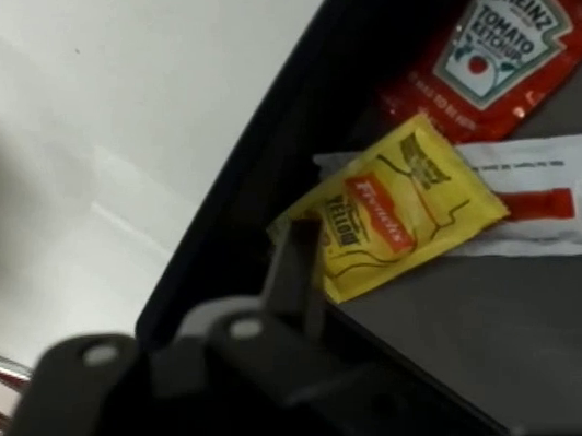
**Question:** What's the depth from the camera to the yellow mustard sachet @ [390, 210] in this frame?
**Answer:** 22.6 centimetres

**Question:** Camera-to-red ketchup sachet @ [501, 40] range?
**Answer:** 19.7 centimetres

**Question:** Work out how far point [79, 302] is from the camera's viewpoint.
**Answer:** 31.6 centimetres

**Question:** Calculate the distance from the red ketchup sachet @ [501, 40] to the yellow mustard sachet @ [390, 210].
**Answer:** 5.8 centimetres

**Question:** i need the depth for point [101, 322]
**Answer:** 31.7 centimetres

